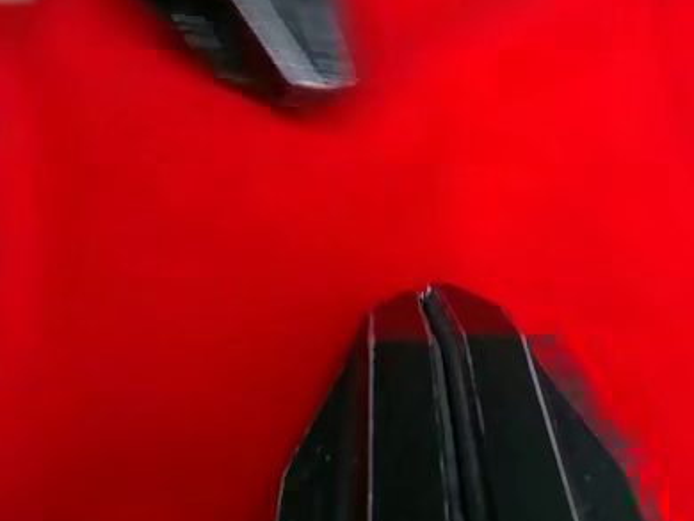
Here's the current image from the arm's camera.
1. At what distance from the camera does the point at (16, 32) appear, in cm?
11.6 centimetres
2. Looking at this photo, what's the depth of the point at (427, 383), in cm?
6.7 centimetres
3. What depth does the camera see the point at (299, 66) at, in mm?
103 millimetres
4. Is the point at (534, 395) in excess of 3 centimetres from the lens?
yes
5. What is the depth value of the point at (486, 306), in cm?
8.3 centimetres
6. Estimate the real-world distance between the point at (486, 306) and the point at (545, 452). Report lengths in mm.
25 millimetres
